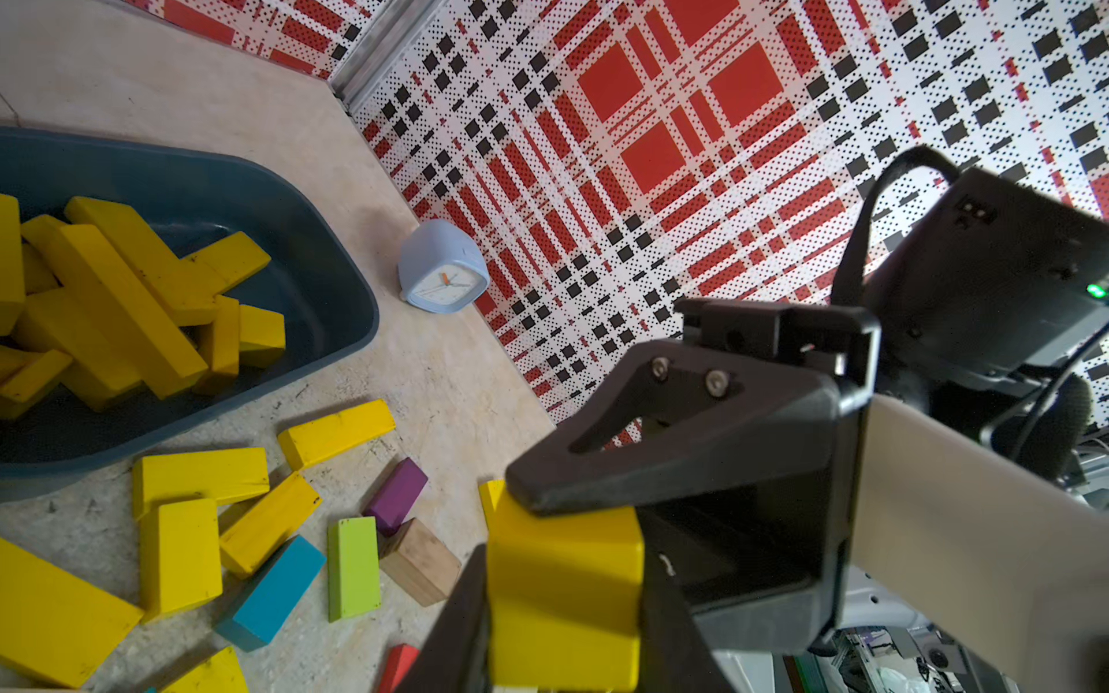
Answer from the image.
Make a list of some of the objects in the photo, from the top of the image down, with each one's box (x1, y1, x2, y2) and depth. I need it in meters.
- light blue clock: [399, 219, 490, 314], 0.460 m
- purple wooden block: [362, 458, 427, 536], 0.324 m
- lime green wooden block: [328, 517, 381, 623], 0.279 m
- natural wood block: [379, 518, 461, 606], 0.303 m

